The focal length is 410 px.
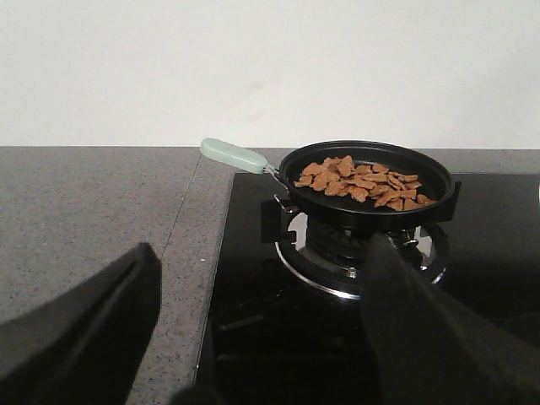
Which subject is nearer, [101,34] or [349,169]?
[349,169]

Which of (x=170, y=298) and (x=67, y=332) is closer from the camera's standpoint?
(x=67, y=332)

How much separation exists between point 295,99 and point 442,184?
0.308 meters

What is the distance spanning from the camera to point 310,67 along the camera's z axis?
62.8 cm

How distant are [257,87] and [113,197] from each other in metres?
0.269

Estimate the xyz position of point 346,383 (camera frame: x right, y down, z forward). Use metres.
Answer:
(0.055, 0.144, 0.301)

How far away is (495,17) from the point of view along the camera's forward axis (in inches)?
23.30

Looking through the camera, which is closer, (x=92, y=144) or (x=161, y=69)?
(x=161, y=69)

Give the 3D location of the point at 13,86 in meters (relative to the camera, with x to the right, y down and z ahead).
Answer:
(-0.394, -0.149, 0.640)

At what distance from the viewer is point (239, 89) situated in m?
0.645

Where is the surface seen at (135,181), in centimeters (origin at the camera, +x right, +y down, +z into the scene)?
(-19.0, -0.3, 58.2)

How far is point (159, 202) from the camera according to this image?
53.2 cm

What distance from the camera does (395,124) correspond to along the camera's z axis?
0.675m

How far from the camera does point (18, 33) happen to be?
602mm

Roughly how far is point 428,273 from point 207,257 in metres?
0.218

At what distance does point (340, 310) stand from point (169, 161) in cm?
38.2

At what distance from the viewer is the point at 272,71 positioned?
631mm

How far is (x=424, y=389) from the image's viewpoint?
83 mm

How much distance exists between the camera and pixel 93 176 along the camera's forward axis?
0.594 m

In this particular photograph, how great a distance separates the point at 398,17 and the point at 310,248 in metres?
0.375

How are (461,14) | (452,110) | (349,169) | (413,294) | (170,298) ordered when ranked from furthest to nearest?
1. (452,110)
2. (461,14)
3. (349,169)
4. (170,298)
5. (413,294)

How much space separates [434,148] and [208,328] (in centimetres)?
51.0

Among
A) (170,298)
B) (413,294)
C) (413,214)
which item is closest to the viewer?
(413,294)
